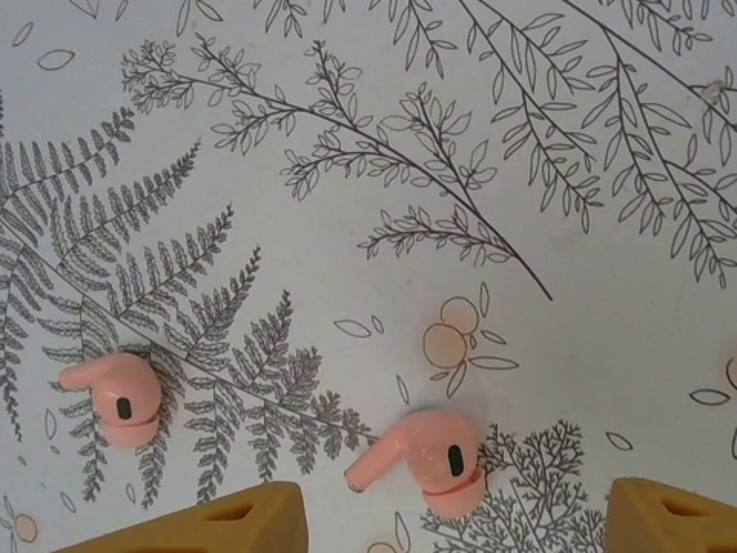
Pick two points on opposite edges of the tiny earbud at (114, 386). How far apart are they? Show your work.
Real size ≈ 2.5 cm
Endpoints: (92, 360), (154, 432)
Size in pixels = √((154 - 92)² + (432 - 360)²) = 95 px
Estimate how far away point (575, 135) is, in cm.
12.1
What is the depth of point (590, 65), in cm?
11.9
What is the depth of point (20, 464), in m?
0.17
